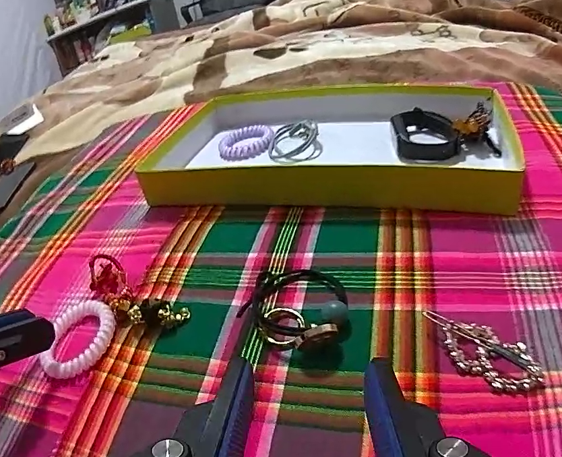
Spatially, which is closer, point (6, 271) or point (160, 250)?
point (160, 250)

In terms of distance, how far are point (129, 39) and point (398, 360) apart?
2.48 metres

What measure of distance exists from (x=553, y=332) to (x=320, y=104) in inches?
11.67

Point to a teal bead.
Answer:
(332, 313)

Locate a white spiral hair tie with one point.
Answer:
(79,336)

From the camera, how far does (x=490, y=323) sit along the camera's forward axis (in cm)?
17.5

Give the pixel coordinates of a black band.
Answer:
[426, 138]

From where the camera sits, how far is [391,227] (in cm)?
24.7

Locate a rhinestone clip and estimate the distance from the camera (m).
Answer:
[492,353], 0.162 m

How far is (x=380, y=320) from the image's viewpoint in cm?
19.2

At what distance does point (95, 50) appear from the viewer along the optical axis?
7.444ft

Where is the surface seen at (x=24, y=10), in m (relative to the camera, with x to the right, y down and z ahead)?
(-1.528, -1.326, 1.868)

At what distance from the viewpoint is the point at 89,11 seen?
2.20 m

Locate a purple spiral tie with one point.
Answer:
(243, 143)

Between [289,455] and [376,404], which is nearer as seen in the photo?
[376,404]

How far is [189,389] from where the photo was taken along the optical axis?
18.3 centimetres

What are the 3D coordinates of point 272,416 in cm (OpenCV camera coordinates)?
(-0.4, 7.9, 16.3)

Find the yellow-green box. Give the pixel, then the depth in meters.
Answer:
(335,199), 0.271 meters

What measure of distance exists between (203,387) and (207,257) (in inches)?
3.75

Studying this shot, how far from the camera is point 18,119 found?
85.1cm

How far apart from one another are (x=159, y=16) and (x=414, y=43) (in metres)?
1.98

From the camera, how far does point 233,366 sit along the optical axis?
109 millimetres

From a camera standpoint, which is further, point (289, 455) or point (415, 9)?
point (415, 9)
